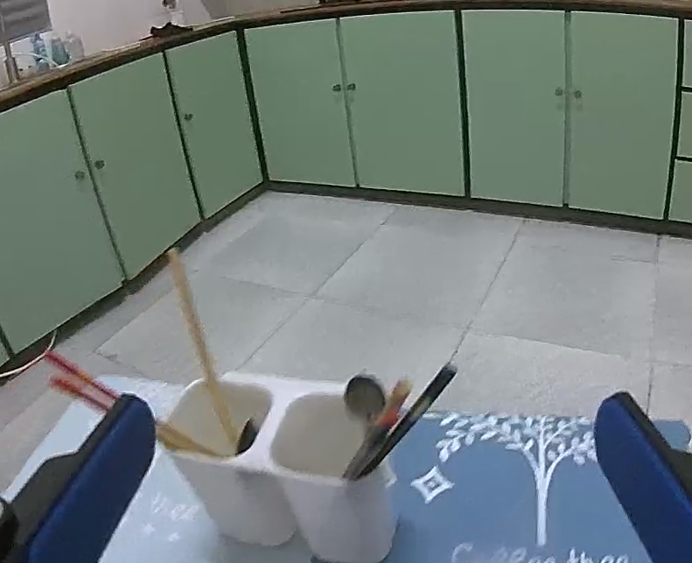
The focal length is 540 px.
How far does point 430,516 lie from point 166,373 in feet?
3.770

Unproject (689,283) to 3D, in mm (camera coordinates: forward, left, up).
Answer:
(1385, -1035, -18)

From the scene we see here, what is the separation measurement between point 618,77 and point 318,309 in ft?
3.874

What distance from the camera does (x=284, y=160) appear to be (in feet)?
7.547

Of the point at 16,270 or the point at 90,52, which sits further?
the point at 90,52

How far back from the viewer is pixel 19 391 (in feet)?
4.535

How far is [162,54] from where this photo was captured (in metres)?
1.727

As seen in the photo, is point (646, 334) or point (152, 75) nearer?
point (646, 334)

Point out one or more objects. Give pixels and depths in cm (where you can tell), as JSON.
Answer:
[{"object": "white two-compartment utensil holder", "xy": [287, 494], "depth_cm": 32.5}, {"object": "metal spoon", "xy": [366, 395], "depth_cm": 33.5}, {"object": "tall wooden chopstick", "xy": [198, 336]}]

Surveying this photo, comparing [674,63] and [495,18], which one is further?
[495,18]

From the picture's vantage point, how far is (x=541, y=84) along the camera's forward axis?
158.6 cm

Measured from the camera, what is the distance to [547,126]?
5.439 ft

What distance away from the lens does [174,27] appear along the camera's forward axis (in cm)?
188.0

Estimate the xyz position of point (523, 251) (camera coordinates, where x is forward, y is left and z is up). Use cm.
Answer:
(168.5, -57.8, 9.4)

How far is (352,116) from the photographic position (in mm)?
2015

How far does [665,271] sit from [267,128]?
168.2cm

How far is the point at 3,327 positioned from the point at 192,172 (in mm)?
931

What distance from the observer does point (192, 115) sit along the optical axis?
192.9 centimetres
